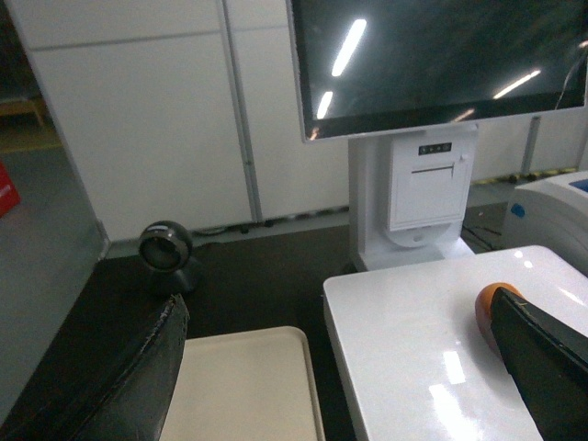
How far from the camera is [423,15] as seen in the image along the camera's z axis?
41.1cm

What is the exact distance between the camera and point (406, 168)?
520 mm

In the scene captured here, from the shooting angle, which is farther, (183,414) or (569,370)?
(183,414)

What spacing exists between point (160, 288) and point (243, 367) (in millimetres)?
245

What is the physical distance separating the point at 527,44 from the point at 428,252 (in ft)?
1.078

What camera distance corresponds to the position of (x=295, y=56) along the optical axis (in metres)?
0.411

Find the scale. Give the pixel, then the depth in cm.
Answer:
[413,349], 42.7 cm

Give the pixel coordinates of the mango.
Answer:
(487,299)

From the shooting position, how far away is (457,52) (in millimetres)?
434

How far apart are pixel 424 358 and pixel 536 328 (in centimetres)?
36.5

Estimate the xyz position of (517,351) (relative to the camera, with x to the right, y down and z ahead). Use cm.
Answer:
(5.2, 3.0, 8.9)

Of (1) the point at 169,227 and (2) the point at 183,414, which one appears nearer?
(2) the point at 183,414

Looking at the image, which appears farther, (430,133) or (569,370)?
(430,133)

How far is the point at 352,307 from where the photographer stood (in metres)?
0.492

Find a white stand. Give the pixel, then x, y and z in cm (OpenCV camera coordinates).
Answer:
[413, 197], at (16.2, -4.6, 54.4)

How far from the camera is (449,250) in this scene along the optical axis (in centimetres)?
63.4

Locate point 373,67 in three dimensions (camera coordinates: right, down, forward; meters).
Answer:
(0.081, -0.188, 0.430)

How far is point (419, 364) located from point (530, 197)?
1.248 ft

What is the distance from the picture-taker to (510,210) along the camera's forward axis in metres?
0.663

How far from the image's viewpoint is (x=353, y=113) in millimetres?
449

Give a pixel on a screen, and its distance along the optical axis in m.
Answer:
(441, 55), 0.433 m
